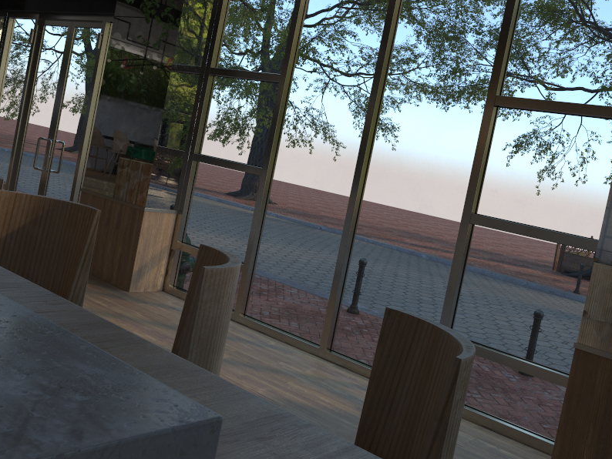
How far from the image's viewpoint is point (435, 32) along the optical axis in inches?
193

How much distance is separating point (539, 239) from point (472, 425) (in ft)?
4.19

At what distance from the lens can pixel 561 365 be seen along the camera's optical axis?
422cm

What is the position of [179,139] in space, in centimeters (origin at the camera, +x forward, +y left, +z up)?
(635, 116, 83)

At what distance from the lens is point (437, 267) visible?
4806 millimetres

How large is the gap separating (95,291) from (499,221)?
3.56m

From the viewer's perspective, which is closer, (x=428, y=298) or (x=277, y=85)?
(x=428, y=298)

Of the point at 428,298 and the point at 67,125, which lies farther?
the point at 67,125

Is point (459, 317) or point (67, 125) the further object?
point (67, 125)

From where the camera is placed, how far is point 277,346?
17.9 feet

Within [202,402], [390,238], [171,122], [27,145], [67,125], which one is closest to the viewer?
[202,402]

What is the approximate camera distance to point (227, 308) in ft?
6.91

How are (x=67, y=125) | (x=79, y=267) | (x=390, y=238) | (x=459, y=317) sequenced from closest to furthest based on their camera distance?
(x=79, y=267) < (x=459, y=317) < (x=390, y=238) < (x=67, y=125)

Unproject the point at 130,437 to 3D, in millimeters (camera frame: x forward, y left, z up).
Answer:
(617, 153, -182)

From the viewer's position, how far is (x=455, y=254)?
4.66 m

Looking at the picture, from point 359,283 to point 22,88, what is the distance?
5629mm

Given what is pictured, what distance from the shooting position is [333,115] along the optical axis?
215 inches

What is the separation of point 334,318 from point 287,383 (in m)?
0.87

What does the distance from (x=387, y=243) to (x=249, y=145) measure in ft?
5.57

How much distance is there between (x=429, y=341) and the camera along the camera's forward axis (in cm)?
178

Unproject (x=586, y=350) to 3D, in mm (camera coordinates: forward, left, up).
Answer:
(3701, -1529, -662)

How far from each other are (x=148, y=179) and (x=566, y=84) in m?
3.68

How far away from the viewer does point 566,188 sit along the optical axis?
425 centimetres
